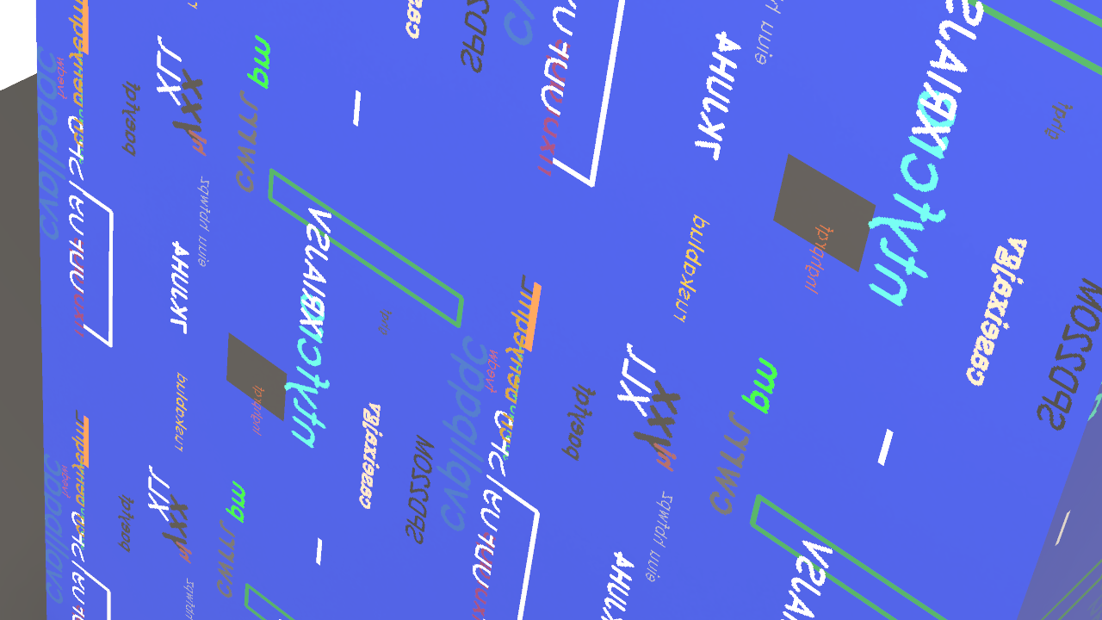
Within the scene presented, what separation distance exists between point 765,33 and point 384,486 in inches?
4.94

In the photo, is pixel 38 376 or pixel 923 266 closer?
pixel 923 266

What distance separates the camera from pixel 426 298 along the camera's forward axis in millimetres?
371

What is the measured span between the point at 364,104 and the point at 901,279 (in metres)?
0.090

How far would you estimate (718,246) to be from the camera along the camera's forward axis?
0.326 meters

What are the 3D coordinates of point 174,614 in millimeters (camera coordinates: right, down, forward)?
(-68, 55, 464)

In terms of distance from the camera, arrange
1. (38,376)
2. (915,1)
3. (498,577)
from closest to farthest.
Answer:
(915,1) → (498,577) → (38,376)

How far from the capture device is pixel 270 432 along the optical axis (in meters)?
0.415

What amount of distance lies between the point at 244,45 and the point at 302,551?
95 millimetres

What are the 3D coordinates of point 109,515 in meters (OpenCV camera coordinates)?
(-0.080, 0.037, 0.463)

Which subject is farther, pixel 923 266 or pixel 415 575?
pixel 415 575

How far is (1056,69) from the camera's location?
0.911 ft

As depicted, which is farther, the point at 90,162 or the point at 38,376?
the point at 38,376

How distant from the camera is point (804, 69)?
0.302 m

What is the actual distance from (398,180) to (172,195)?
0.179 ft

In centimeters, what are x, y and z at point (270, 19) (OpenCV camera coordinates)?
(-4.0, -4.1, 36.5)

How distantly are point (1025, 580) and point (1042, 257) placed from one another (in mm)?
47

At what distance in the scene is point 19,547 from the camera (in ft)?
1.788

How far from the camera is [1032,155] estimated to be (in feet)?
0.937

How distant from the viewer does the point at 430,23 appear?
0.343m

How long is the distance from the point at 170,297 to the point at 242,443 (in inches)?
1.06

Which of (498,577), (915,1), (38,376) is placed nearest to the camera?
(915,1)

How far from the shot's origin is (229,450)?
0.426m
